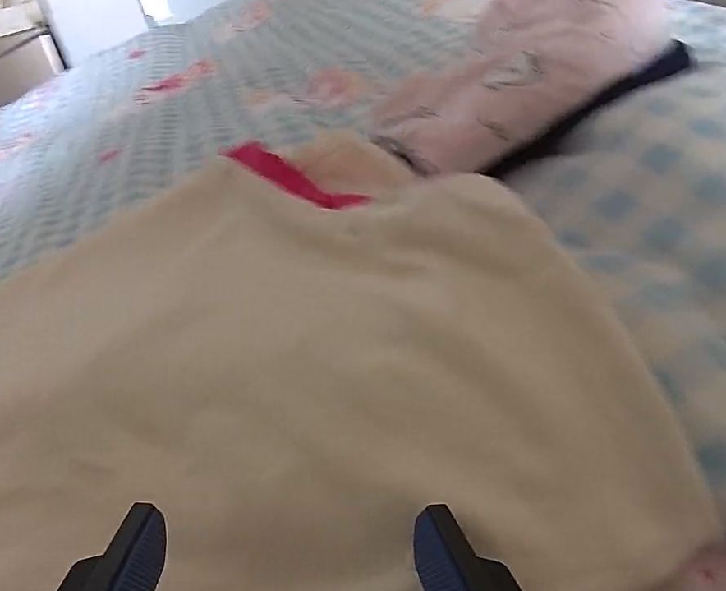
Quick one: depth of pixel (321, 363)?
A. 0.294 m
B. 0.167 m
C. 0.095 m
D. 0.517 m

B

Camera distance of pixel (48, 380)?
A. 0.105 m
B. 0.181 m

B

Pixel (564, 117) and pixel (306, 386): distance?
A. 0.090 m
B. 0.042 m
C. 0.020 m
D. 0.192 m

D

distance from camera to pixel (564, 117)?
A. 0.379 m
B. 0.239 m

B

Which has more distance from the camera: pixel (306, 386) or pixel (558, 533)?
A. pixel (306, 386)
B. pixel (558, 533)

A

At what distance from the camera does pixel (284, 480) appear?
A. 0.262 m
B. 0.139 m
C. 0.928 m
D. 0.493 m

B

From where this photo was taken, how far away is pixel (682, 237)?
A. 0.159 m
B. 0.041 m
C. 0.081 m
D. 0.311 m

A

